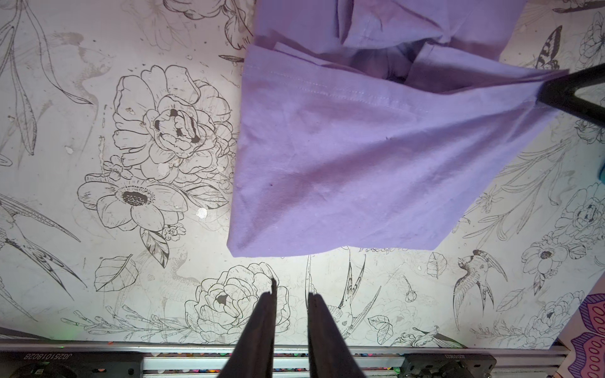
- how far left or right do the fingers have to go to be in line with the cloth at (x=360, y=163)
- It's 64 millimeters right.
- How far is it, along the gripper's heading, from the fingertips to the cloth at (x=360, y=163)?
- Still 128 millimeters.
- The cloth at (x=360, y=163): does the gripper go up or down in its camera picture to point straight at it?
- That's a move up.
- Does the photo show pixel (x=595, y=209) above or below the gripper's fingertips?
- In the photo, pixel (x=595, y=209) is above the gripper's fingertips.
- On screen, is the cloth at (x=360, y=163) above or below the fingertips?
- In the picture, the cloth at (x=360, y=163) is above the fingertips.
